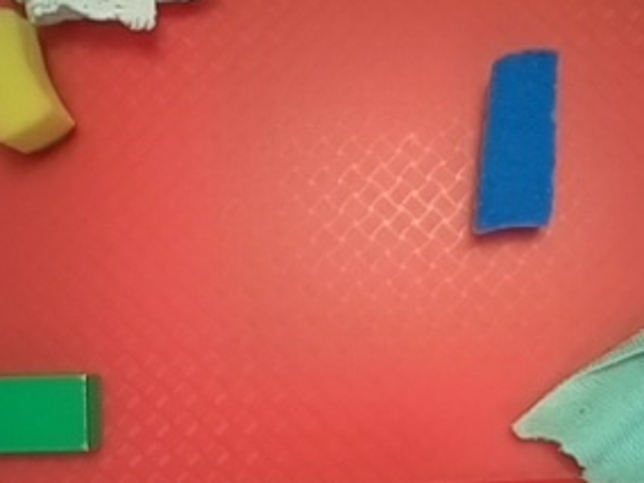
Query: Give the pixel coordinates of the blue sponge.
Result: (518, 141)
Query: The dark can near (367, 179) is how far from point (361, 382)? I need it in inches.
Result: This image doesn't seem to have a dark can in it.
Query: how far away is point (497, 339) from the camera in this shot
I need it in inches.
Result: Its depth is about 12.1 inches.
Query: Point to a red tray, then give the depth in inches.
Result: (286, 270), 12.7 inches
